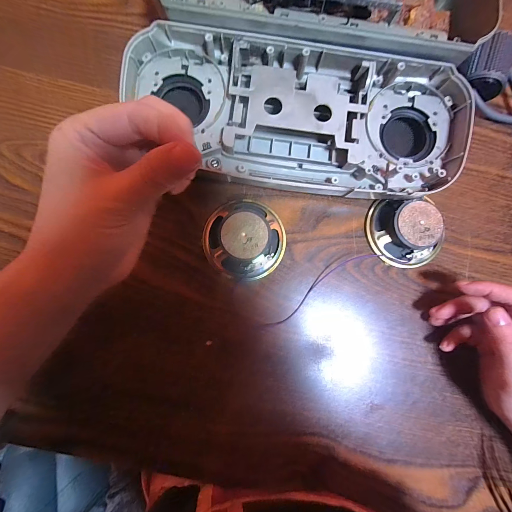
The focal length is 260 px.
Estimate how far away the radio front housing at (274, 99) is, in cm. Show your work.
Edges: (119, 85), (471, 139)
Real size ≈ 31.2 cm
Size in pixels = √((471 − 119)² + (139 − 85)²) = 356 px
Depth = focal length × real size ÷ size in pixels = 260 × 31.2 ÷ 356 = 22.8 cm
